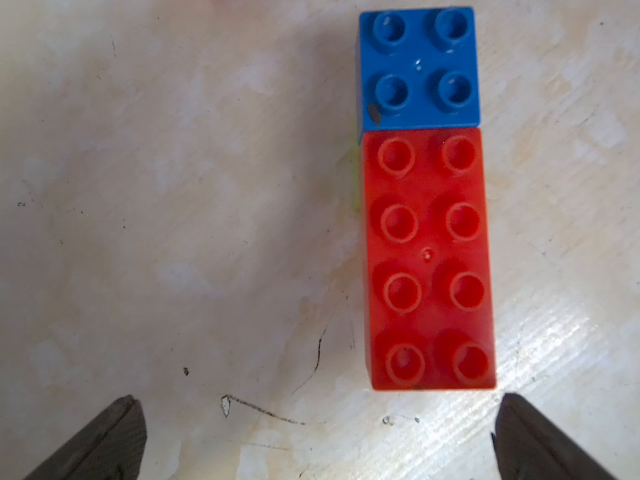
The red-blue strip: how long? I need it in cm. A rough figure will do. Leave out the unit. 10
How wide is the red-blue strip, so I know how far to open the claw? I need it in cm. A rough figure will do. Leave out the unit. 3
